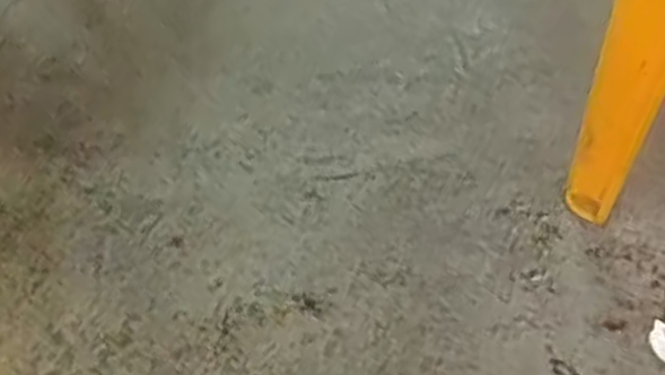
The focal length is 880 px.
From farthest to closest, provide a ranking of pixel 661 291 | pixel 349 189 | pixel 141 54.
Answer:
pixel 141 54 > pixel 349 189 > pixel 661 291

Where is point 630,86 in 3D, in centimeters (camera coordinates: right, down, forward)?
(33.0, -11.2, 98.2)

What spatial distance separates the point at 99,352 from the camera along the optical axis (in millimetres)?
942

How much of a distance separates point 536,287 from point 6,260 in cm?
61.3

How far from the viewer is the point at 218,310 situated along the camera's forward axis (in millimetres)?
981

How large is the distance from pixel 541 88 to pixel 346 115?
0.281m

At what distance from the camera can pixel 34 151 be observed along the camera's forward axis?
46.15 inches

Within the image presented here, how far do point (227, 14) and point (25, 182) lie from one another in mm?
451

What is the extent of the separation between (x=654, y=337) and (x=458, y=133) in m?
0.378

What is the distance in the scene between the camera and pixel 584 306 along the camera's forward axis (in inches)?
38.58

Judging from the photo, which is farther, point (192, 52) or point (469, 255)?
point (192, 52)

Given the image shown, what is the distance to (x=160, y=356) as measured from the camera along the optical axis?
3.092 feet

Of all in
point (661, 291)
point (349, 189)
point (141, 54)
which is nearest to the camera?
point (661, 291)

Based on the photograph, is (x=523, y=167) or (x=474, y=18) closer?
(x=523, y=167)

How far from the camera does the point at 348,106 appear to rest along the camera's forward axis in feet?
3.964

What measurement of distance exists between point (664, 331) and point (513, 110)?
0.394 meters

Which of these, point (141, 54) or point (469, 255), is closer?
point (469, 255)

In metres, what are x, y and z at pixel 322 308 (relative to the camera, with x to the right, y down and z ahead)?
(-0.011, 0.136, 0.986)

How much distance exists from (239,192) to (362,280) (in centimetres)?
20.3

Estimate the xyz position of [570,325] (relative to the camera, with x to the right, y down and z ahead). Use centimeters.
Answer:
(25.9, 15.0, 96.4)

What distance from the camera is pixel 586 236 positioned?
3.473ft

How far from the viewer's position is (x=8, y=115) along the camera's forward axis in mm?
1236

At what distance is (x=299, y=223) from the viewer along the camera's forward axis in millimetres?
1078
